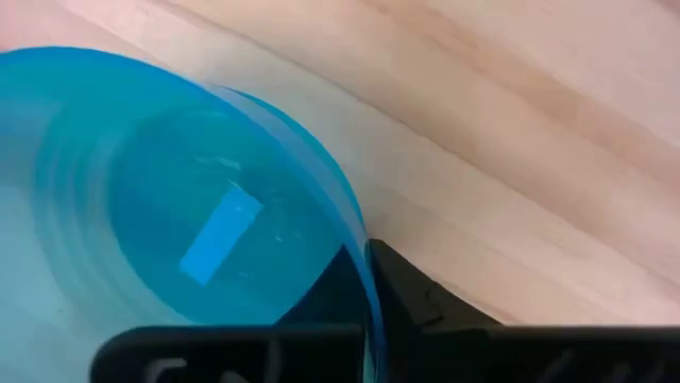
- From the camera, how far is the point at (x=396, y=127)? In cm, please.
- 10.1 cm
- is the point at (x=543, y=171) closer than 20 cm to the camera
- Yes
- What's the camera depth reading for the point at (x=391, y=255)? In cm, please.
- 9.1 cm
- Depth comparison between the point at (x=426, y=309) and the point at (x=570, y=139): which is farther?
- The point at (x=570, y=139)
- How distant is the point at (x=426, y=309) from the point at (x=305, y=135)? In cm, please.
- 6.4 cm
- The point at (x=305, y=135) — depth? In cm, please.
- 10.7 cm
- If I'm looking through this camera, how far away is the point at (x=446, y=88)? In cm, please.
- 9.5 cm
